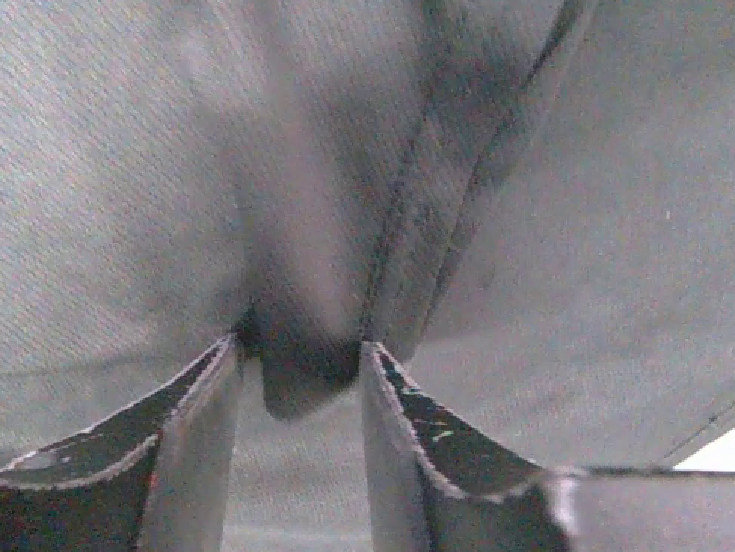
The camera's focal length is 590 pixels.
**Please tell me whether pixel (109, 196) or pixel (636, 261) is farther from the camera.**
Pixel (636, 261)

**What depth would a depth sensor at the camera report for the black cloth located at (71, 145), in cm? No need to be exact. Write numbers in words.**
Twelve centimetres

**Which is farther away in this picture, pixel (337, 106) or pixel (598, 430)?**
Pixel (598, 430)

